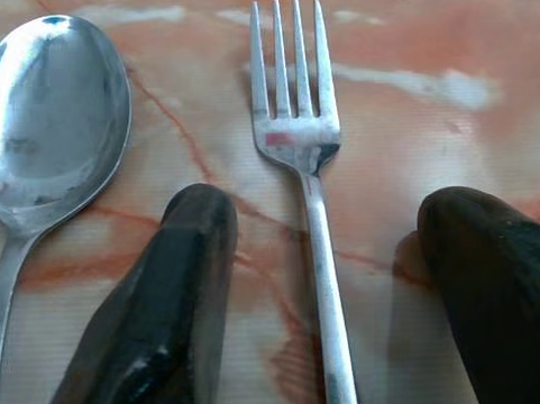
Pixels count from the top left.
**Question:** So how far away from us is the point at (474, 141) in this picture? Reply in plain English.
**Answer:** Its depth is about 0.125 meters.

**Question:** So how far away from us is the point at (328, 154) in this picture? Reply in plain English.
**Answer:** Its depth is about 0.115 meters.

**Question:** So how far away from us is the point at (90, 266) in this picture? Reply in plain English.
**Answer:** Its depth is about 0.101 meters.

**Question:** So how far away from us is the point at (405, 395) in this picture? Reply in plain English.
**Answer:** Its depth is about 0.087 meters.

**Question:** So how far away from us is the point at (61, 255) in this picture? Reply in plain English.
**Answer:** Its depth is about 0.102 meters.

